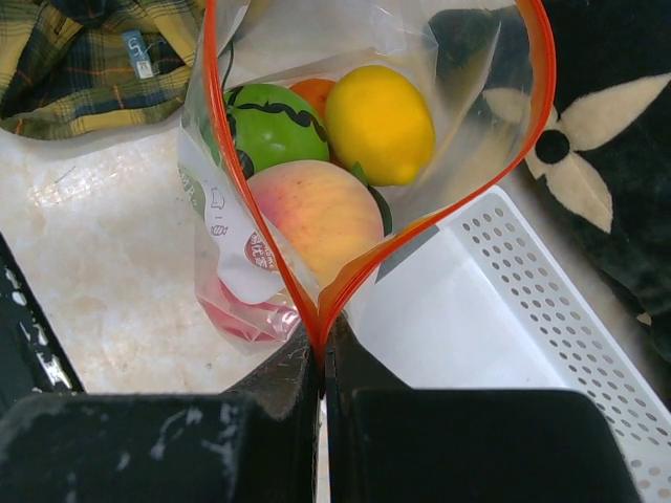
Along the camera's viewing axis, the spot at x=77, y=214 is 12.8 in out.
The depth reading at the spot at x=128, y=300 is 12.7 in.
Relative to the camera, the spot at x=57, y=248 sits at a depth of 12.5 in.
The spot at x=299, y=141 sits 9.3 in from the camera.
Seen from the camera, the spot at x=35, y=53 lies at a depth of 11.9 in.
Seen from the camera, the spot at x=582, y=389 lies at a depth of 15.3 in.
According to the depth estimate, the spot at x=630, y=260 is 13.8 in from the camera.
